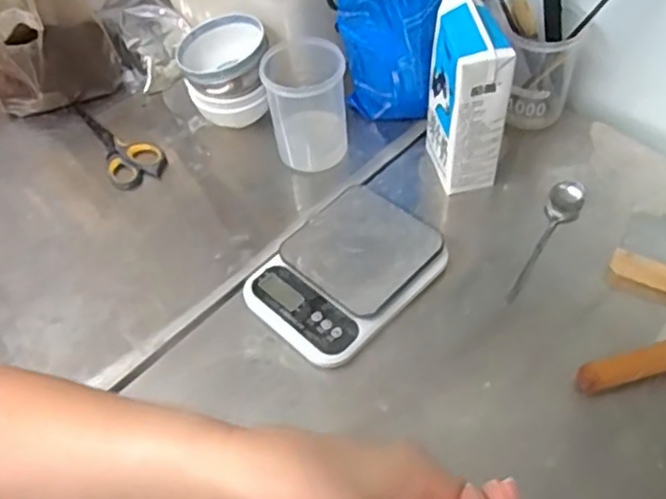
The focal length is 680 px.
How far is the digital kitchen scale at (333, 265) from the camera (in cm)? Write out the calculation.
Opposite edges: (411, 213), (284, 340)
True size parallel to the image plane ≈ 19.7 cm
Size in pixels = sqrt((411 - 284)^2 + (340 - 213)^2) = 180 px
Distance from the camera = focal length * true size / size in pixels = 680 * 19.7 / 180 = 74.4 cm
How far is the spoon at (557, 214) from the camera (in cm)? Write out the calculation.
Opposite edges: (562, 180), (512, 301)
True size parallel to the image plane ≈ 14.8 cm
Size in pixels = sqrt((562 - 512)^2 + (301 - 180)^2) = 131 px
Distance from the camera = focal length * true size / size in pixels = 680 * 14.8 / 131 = 76.8 cm
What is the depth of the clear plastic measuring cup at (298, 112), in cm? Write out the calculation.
Opposite edges: (302, 37), (305, 172)
True size parallel to the image plane ≈ 16.6 cm
Size in pixels = sqrt((305 - 302)^2 + (172 - 37)^2) = 135 px
Distance from the camera = focal length * true size / size in pixels = 680 * 16.6 / 135 = 83.6 cm
